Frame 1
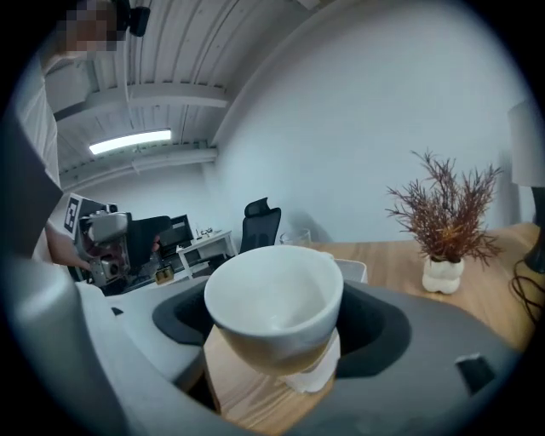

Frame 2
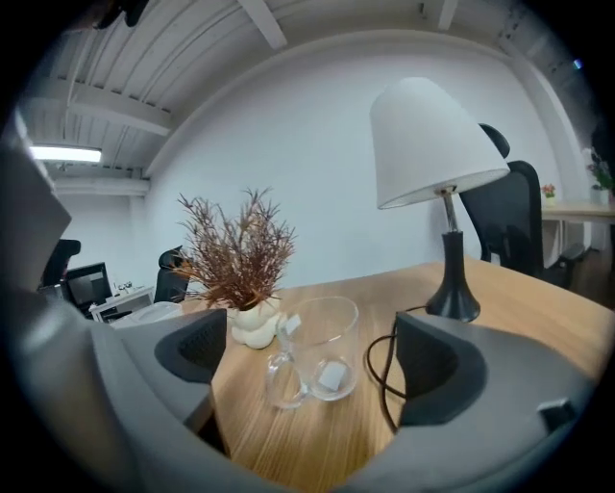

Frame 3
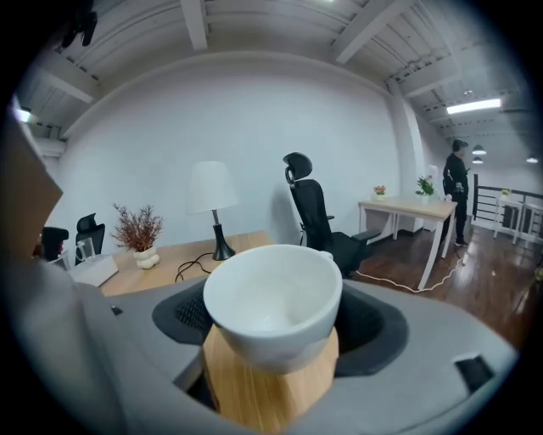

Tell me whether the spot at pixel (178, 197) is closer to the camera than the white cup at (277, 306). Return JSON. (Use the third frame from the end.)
{"answer": false}
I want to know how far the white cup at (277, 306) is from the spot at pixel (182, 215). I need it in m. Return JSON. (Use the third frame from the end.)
{"answer_m": 3.37}
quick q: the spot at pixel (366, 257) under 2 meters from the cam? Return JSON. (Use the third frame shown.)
{"answer": true}
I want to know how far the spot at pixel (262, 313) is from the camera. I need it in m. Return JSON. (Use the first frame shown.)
{"answer_m": 0.09}
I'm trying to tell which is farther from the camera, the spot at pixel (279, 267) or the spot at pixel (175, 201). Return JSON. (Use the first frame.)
{"answer": "spot at pixel (175, 201)"}
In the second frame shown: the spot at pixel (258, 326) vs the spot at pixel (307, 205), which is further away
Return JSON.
{"answer": "spot at pixel (307, 205)"}
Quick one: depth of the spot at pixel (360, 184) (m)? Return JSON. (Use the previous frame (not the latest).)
{"answer_m": 0.82}
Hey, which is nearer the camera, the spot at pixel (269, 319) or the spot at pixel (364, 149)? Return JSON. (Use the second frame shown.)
{"answer": "spot at pixel (269, 319)"}
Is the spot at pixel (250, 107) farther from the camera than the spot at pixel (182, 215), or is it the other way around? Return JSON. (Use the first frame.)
{"answer": "spot at pixel (182, 215)"}
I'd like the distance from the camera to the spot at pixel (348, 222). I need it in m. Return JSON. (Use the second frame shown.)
{"answer_m": 0.87}
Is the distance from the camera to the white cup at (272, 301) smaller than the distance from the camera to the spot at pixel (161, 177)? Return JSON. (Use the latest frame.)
{"answer": true}
